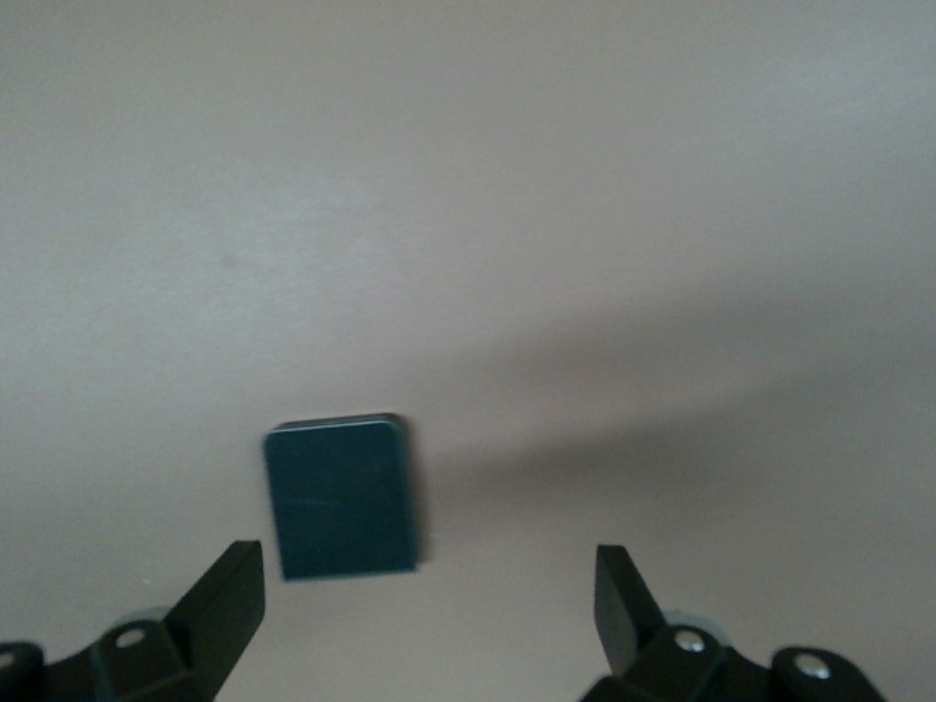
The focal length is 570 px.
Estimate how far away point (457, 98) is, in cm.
28.2
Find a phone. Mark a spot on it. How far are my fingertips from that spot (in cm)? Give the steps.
Where the fingertips would meet: at (434, 559), depth ≈ 16.4 cm
Phone: at (341, 497), depth ≈ 29.2 cm
Ahead = object depth − fingertip depth = 29.2 − 16.4 = 12.8 cm
Right of the fingertips ≈ -5.6 cm
Down from the fingertips ≈ 1.5 cm
Distance = √(ahead² + right² + down²) = √(12.8² + (-5.6)² + 1.5²) = 14.1 cm
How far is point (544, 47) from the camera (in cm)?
27.9
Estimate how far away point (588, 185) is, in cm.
28.5
